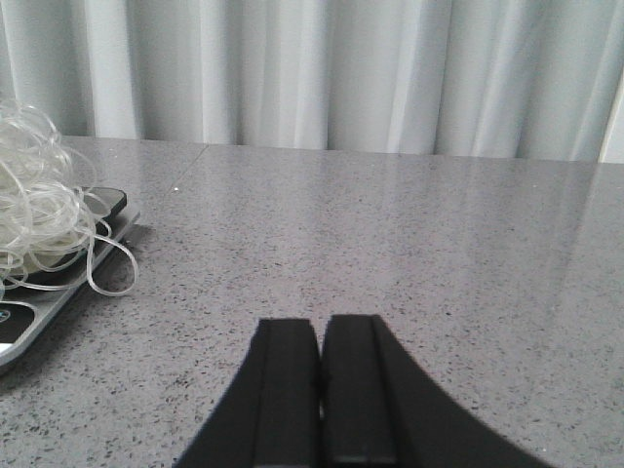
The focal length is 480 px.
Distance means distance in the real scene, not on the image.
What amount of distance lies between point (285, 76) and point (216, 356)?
50.3 centimetres

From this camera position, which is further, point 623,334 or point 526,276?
point 526,276

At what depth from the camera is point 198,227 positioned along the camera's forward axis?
41.9cm

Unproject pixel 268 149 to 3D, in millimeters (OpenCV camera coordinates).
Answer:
(-57, -103, 679)

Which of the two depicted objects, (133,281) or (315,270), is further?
(315,270)

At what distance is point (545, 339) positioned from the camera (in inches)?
11.53

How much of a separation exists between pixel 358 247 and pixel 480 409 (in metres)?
0.183

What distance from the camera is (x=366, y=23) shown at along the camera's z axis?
0.665 metres

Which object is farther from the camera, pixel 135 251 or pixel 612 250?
pixel 612 250

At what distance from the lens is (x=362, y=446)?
0.073m

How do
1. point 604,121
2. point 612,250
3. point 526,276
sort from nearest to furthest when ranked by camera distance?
point 526,276, point 612,250, point 604,121

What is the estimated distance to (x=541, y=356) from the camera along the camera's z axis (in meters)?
0.279

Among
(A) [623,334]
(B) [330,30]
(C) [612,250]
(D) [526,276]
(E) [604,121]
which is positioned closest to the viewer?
(A) [623,334]

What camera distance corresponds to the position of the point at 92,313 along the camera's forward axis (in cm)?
29.5

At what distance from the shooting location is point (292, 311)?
307 mm

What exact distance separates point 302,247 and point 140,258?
0.126 m

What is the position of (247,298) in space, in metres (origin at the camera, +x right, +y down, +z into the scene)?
(-0.041, 0.050, 0.318)

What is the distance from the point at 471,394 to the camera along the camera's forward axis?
0.247m

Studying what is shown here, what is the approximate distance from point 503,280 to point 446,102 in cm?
41.5

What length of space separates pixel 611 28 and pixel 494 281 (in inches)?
19.56

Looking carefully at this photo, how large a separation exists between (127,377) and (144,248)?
5.91 inches

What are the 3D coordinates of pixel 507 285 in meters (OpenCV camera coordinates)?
(0.145, 0.046, 0.353)

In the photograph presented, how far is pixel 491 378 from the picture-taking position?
0.849 ft
